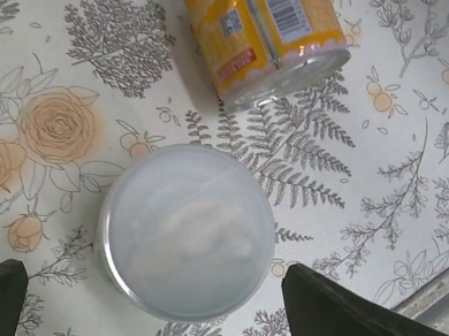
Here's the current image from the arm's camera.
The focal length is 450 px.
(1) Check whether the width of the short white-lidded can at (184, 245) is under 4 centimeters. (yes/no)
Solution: no
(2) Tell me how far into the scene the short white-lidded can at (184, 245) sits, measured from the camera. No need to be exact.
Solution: From the lens, the short white-lidded can at (184, 245) is about 17 centimeters away.
